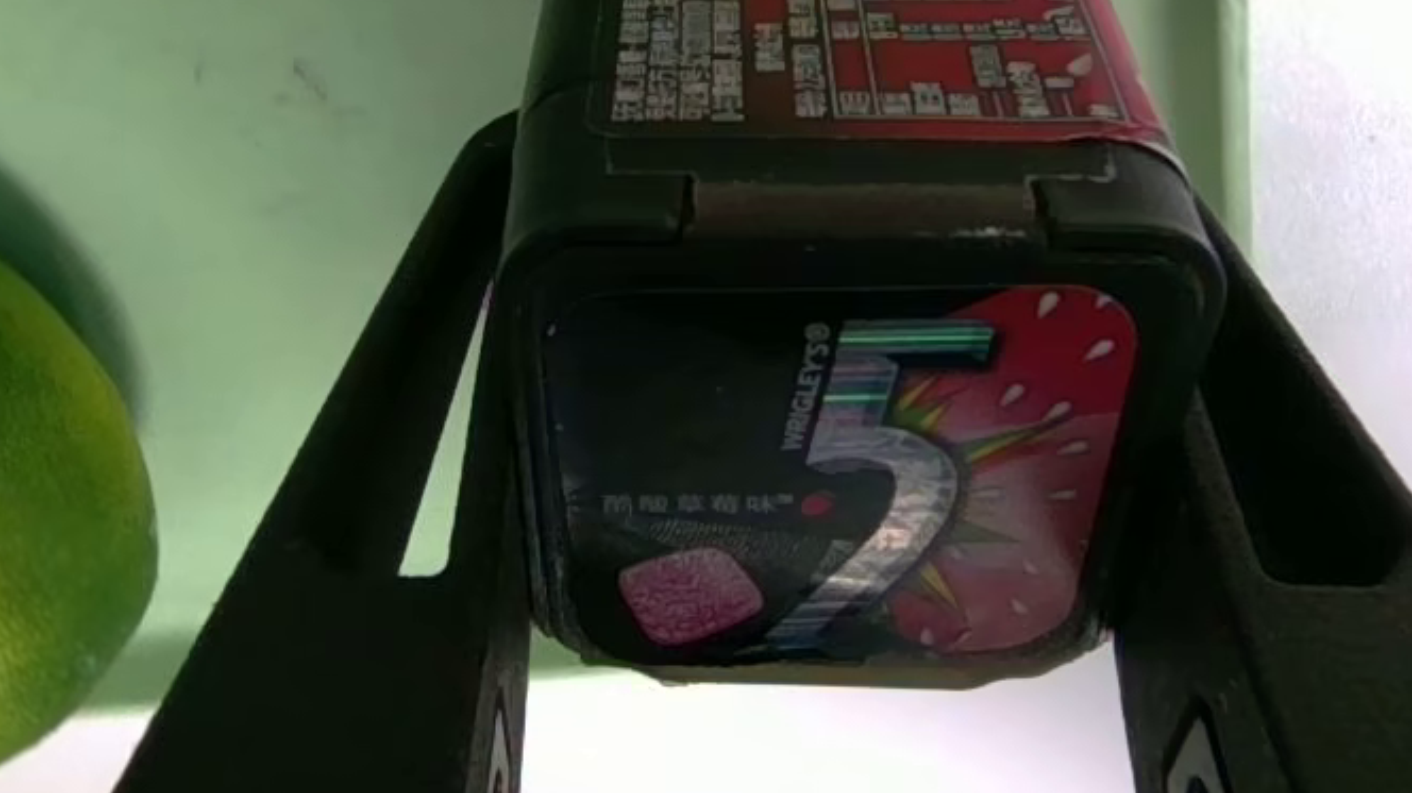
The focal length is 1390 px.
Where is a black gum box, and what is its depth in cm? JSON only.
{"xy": [860, 281], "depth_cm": 8.4}
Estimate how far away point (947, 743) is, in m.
0.257
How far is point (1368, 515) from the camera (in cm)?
8.9
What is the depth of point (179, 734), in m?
0.074
